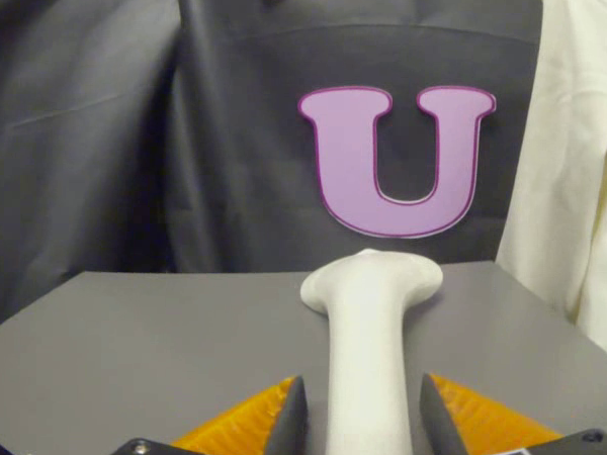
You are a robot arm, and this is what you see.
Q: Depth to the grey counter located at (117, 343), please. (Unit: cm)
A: About 23.1 centimeters from the camera.
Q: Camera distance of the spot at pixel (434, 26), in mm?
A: About 429 millimeters.
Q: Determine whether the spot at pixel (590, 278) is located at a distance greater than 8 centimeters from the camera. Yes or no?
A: Yes
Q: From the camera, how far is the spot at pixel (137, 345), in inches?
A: Roughly 9.1 inches from the viewpoint.
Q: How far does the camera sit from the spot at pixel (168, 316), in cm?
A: It's 28.1 centimeters away.
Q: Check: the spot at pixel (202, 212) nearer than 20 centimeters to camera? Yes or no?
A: No
